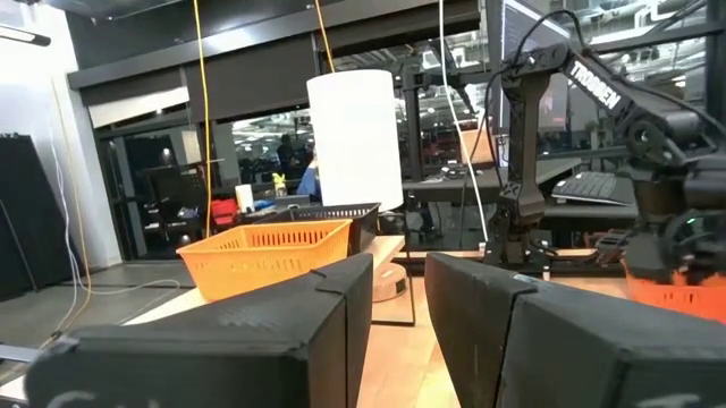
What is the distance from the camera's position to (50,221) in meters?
3.579

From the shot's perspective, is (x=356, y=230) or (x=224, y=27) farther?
(x=224, y=27)

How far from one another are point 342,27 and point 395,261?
2576mm

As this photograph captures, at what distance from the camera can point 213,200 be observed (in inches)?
101.15

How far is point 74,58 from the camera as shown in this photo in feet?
11.702

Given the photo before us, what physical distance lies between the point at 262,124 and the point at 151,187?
3.699 feet

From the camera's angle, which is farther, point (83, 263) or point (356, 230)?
point (83, 263)

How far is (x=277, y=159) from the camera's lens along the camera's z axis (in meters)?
3.362

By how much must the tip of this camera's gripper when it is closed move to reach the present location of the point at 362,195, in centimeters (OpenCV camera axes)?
(-1.7, -4.1, 54.5)

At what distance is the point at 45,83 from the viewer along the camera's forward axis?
3464 millimetres

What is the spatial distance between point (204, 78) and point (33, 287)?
255.1 cm

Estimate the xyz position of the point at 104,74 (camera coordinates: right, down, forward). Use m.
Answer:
(-2.486, -1.272, 3.455)

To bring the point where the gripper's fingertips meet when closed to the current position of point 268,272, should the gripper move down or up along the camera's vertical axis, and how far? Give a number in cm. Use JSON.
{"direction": "down", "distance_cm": 4.6}

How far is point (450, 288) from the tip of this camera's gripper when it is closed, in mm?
24

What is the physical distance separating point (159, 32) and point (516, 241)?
3800mm

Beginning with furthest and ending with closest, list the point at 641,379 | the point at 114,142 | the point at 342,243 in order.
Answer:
the point at 114,142 → the point at 342,243 → the point at 641,379

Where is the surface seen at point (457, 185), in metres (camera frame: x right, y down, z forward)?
(0.289, -0.071, 1.160)

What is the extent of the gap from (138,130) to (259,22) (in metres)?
1.614

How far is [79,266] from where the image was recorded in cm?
370.8

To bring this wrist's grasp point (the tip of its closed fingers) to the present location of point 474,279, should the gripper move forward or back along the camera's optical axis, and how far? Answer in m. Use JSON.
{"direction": "back", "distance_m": 0.030}

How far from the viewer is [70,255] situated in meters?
3.662

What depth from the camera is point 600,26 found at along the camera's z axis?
2941mm

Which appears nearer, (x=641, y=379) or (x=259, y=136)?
(x=641, y=379)

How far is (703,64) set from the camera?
2.726m

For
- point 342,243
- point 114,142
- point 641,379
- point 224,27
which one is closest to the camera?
point 641,379

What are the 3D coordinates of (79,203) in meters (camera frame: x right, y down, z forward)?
(-2.867, -0.044, 3.638)

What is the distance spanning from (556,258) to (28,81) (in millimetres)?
4595
